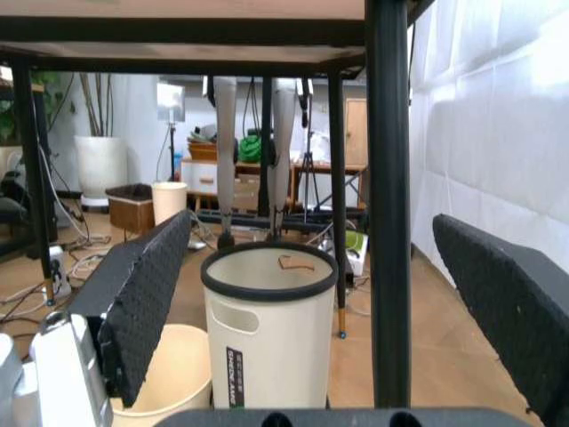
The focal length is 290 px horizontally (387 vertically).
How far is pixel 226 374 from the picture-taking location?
422 mm

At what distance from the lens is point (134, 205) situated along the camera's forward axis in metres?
2.024

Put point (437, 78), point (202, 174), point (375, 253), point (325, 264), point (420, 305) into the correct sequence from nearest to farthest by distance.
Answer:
point (375, 253)
point (325, 264)
point (420, 305)
point (437, 78)
point (202, 174)

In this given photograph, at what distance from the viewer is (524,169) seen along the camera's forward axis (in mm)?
931

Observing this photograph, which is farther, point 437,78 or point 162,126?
point 162,126

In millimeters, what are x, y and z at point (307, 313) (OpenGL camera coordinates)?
(33, -104, -400)

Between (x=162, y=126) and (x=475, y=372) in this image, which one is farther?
(x=162, y=126)

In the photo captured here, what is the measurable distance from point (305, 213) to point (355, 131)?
0.601 metres

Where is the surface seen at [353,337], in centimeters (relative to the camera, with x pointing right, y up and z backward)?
(27.4, -36.2, -111.9)

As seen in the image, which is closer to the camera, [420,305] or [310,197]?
[420,305]

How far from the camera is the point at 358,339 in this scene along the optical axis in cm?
111.3

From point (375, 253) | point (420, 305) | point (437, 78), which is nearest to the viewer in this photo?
point (375, 253)

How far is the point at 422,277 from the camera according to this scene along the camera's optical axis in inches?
63.52

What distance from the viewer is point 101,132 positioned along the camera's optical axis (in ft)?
8.484

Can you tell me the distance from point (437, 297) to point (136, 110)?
2.738 metres

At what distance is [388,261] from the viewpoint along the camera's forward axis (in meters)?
0.346

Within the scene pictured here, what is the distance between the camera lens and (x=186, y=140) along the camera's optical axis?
8.879 feet

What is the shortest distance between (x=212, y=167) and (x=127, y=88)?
1125 millimetres

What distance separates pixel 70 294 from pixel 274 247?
1.227m

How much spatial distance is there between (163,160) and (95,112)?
0.632 meters

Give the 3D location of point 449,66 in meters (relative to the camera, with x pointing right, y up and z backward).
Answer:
(0.849, 0.561, -1.464)

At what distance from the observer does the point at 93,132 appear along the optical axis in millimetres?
2530

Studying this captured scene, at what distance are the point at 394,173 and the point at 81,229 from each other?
7.931ft
